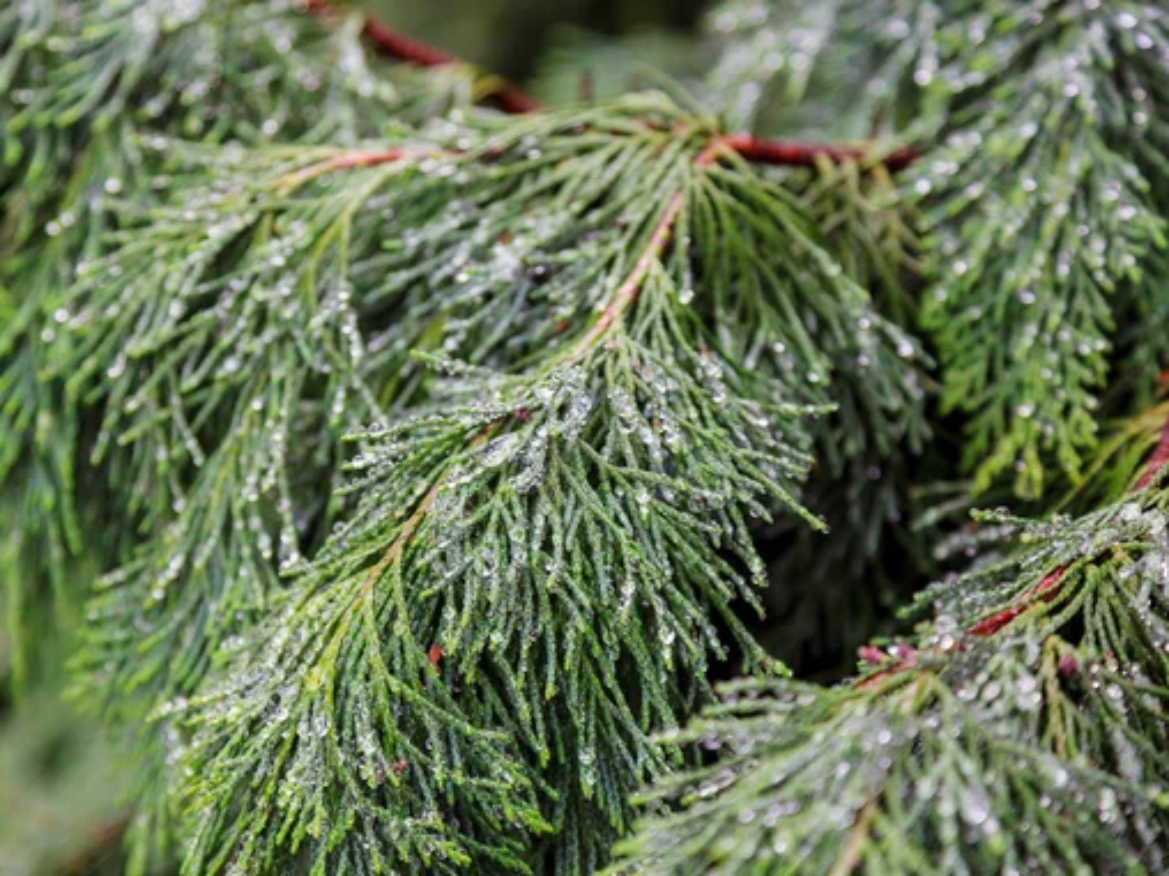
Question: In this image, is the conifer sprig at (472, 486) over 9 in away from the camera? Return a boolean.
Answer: True

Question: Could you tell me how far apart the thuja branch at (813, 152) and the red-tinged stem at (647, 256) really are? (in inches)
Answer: 2.8 in

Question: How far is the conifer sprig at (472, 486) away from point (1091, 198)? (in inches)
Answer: 5.7 in

